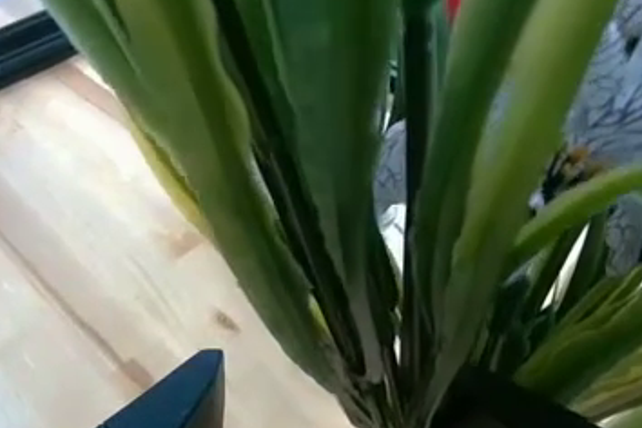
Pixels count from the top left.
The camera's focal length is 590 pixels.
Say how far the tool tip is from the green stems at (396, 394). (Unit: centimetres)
1.5cm.
